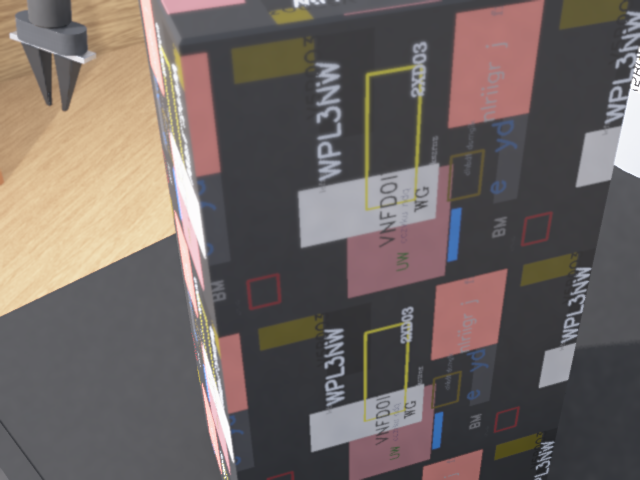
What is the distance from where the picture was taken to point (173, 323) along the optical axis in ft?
1.043

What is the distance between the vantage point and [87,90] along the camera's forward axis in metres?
3.415

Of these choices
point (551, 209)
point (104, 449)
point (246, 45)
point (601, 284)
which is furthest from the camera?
point (601, 284)

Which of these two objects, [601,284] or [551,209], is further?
[601,284]

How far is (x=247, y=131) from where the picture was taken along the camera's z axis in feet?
0.492

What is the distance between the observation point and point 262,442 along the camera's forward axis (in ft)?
0.653

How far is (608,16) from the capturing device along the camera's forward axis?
0.161 m

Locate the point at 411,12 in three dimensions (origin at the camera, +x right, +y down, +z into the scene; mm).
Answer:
(16, -40, 147)

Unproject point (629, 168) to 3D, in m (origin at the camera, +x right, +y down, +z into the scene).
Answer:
(0.146, -0.034, 0.394)

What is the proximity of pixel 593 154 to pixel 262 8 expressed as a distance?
0.080 metres

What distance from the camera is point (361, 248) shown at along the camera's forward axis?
0.572ft

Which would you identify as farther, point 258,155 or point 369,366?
point 369,366

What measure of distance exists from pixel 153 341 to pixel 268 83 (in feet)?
0.605

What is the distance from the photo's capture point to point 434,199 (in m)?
0.173

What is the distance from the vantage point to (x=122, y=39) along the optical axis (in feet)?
12.225

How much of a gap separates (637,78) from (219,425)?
0.256m

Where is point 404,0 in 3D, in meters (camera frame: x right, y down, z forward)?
(0.015, -0.043, 0.148)

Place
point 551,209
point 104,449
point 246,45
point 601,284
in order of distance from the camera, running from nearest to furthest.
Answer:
1. point 246,45
2. point 551,209
3. point 104,449
4. point 601,284

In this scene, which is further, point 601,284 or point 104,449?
point 601,284

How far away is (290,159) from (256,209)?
0.040ft

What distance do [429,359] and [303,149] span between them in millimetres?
71

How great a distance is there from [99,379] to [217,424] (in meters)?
0.083

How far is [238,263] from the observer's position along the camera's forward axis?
6.55 inches
